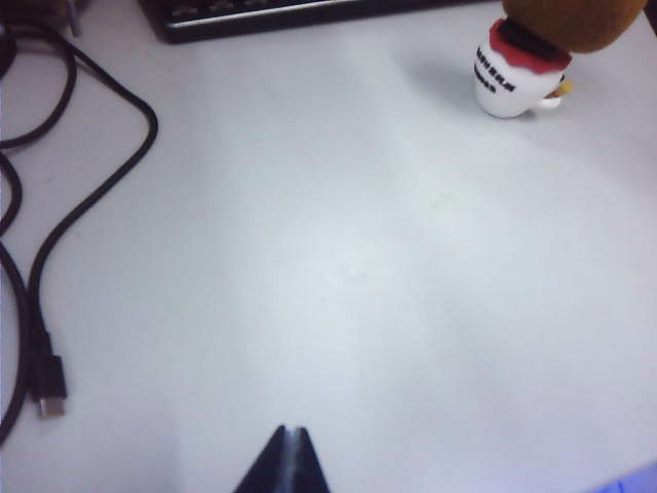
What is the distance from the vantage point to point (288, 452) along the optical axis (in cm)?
8.5

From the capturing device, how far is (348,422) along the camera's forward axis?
0.593 feet

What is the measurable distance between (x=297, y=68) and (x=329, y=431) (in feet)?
0.749

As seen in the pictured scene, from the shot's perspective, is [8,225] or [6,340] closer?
[6,340]

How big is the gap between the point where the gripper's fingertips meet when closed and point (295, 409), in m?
0.090

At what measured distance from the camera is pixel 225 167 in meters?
0.247

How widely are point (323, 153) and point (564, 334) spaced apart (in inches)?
6.05

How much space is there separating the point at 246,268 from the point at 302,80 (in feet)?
0.478

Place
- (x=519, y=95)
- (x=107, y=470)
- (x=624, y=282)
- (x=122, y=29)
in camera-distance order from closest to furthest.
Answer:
(x=107, y=470), (x=624, y=282), (x=519, y=95), (x=122, y=29)

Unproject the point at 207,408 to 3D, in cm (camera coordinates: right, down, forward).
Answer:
(-4.9, 6.1, 17.7)

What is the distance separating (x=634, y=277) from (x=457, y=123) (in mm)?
133

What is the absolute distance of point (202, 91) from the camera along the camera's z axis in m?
0.279

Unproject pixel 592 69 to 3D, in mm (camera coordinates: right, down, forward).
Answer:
(195, -136, 357)

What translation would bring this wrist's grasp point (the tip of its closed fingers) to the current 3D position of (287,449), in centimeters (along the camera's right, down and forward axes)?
(0.0, -0.1, -0.9)

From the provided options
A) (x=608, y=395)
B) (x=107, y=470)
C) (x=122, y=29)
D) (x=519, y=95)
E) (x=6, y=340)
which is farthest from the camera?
(x=122, y=29)

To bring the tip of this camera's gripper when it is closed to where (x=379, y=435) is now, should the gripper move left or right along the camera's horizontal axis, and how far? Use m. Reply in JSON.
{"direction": "right", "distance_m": 0.025}

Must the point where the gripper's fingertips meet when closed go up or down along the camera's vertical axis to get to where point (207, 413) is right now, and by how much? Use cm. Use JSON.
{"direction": "down", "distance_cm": 2.4}

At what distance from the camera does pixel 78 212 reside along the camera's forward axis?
0.711 ft

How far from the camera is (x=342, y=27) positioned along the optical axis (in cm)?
34.2

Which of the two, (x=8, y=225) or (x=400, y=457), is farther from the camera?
(x=8, y=225)

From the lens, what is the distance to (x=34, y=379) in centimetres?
17.1

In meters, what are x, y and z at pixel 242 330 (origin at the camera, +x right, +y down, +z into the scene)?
(-0.040, 0.035, 0.197)

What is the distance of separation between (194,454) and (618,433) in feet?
0.555

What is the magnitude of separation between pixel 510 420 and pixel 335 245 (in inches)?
4.24

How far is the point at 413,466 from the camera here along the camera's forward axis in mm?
175

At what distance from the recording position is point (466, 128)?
29.4cm
